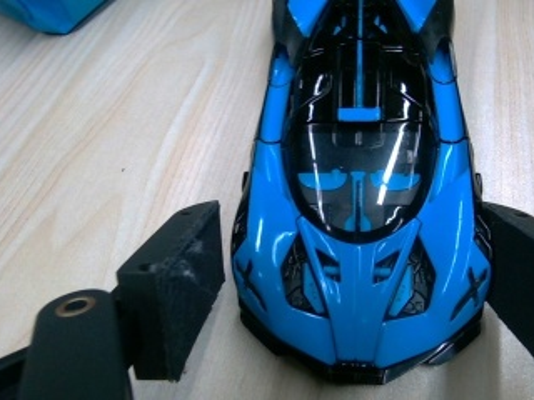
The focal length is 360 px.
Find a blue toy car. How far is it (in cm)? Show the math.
Pixel: (361, 235)
Opposite edges: (244, 191), (479, 191)
Size in the image = 479 - 244 = 235 px
Real size ~ 5.7 cm
Distance from the camera = focal length * real size / size in the image = 360 * 5.7 / 235 = 8.7 cm
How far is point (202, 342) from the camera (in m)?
0.108
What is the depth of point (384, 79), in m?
0.094
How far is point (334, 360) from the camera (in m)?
0.076
